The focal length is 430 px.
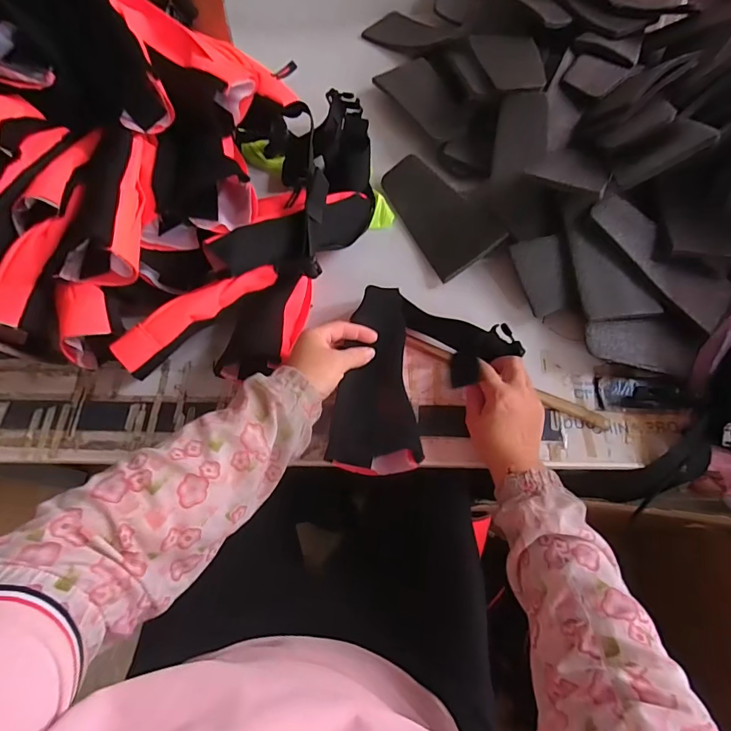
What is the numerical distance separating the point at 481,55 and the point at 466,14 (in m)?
0.181

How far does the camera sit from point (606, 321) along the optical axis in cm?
52.5

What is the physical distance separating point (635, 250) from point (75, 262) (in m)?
0.661

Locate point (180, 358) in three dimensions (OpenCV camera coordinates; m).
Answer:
(-0.246, -0.009, 0.566)

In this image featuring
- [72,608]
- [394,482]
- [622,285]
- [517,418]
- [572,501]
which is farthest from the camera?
[394,482]

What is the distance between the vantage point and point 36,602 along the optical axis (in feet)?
0.789

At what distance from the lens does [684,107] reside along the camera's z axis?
55.2 centimetres

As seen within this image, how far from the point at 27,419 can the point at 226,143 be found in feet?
1.463

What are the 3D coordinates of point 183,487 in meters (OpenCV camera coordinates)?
(-0.143, 0.095, 0.333)

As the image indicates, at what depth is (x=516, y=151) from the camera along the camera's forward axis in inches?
24.47

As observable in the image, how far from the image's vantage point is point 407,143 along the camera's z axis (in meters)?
0.688

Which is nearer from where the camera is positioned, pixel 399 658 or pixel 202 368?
pixel 202 368

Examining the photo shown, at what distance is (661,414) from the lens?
0.504 meters

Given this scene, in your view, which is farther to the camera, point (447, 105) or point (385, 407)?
point (447, 105)

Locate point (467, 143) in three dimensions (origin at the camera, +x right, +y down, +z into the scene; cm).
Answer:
(15.5, -33.8, 64.9)

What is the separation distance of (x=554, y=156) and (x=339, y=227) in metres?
0.325

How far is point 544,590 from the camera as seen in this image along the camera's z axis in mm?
356

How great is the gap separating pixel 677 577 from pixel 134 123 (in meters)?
1.354

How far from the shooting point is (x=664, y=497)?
109.1 cm

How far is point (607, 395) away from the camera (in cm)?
51.9

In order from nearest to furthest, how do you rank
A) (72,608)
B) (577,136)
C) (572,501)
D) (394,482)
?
(72,608)
(572,501)
(577,136)
(394,482)

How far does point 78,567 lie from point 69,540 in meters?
0.020

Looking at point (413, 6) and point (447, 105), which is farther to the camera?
point (413, 6)
